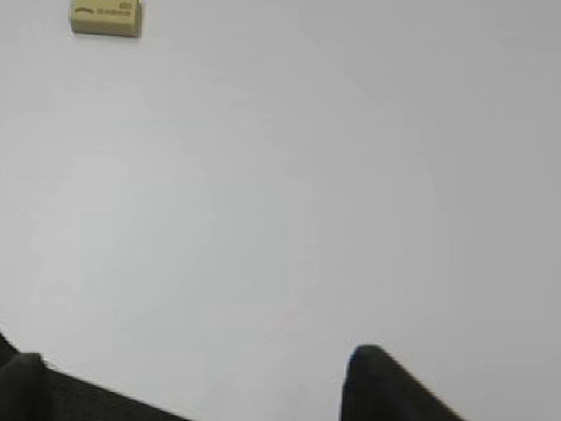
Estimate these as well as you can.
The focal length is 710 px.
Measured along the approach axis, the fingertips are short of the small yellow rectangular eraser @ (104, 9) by 0.26 m.
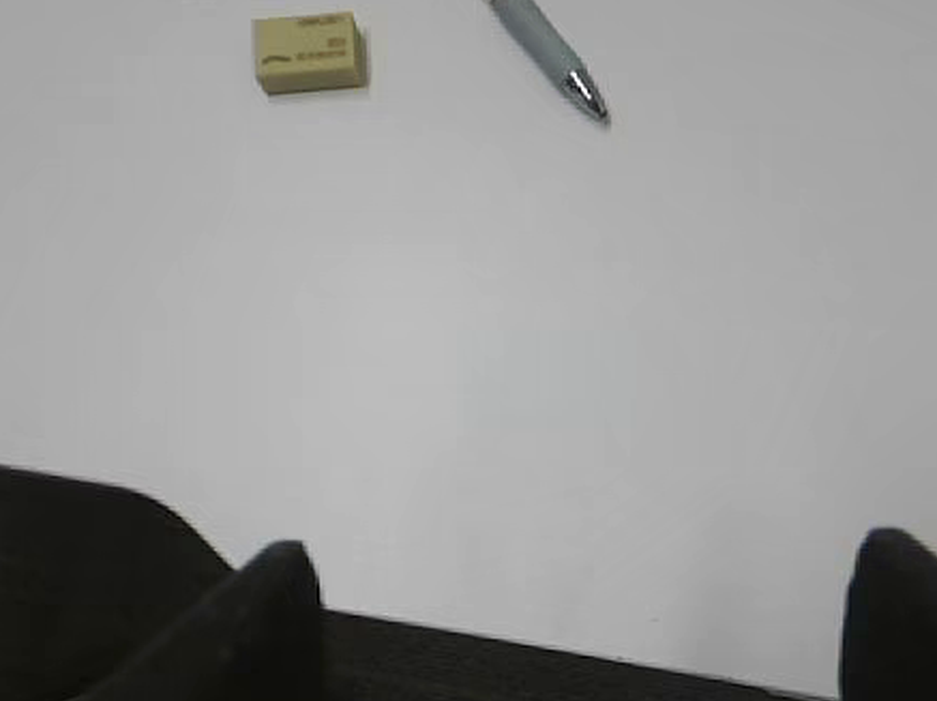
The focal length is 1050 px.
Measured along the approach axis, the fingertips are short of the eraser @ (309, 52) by 0.25 m.
